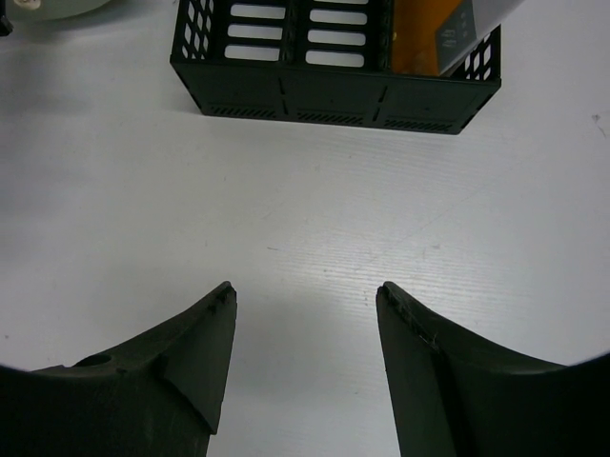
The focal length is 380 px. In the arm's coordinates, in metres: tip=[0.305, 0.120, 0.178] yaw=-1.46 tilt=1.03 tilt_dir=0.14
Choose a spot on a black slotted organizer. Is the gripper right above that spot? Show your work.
Black slotted organizer: at (334, 90)
Where the gripper would land: (315, 296)
Error right in the picture ≈ 0.017 m
Error up in the picture ≈ 0.162 m
Picture right, in the arm's axes = (cos(yaw), sin(yaw)) = (cos(-1.46), sin(-1.46)) = (0.111, -0.994)
Picture up, in the arm's axes = (-sin(yaw), cos(yaw)) = (0.994, 0.111)
Move = error right · picture right + error up · picture up = 0.017 · (0.111, -0.994) + 0.162 · (0.994, 0.111) = (0.163, 0.001) m
Goal = tip + move = (0.305, 0.120) + (0.163, 0.001) = (0.468, 0.121) m
Distance to move = √(0.163² + 0.001²) = 0.163 m
Lined up (within 0.02 m)? 0.163 ≥ 0.02, so no
